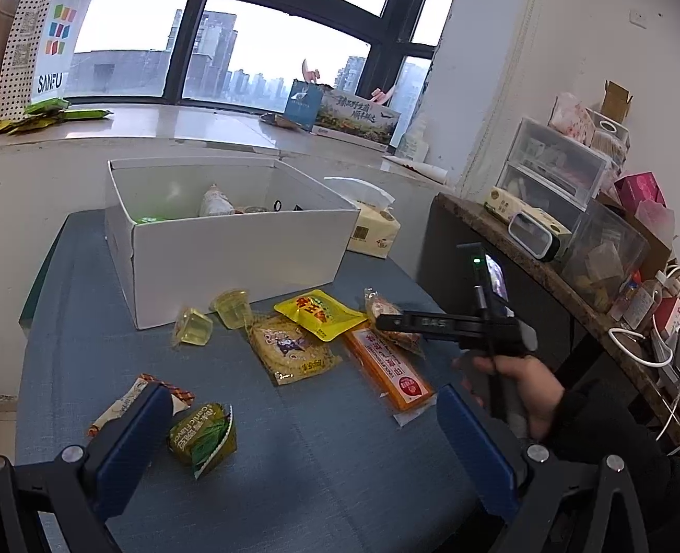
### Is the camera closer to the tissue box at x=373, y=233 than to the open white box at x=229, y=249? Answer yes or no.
no

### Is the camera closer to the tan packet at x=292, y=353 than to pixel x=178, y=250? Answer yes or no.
no

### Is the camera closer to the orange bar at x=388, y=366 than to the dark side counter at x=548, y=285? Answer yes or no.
yes

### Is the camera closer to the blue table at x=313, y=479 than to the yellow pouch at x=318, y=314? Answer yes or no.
yes

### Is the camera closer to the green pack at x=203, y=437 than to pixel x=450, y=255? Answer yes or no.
yes

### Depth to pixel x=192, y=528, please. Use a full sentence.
The distance between the lens and pixel x=192, y=528 is 15.1 centimeters.

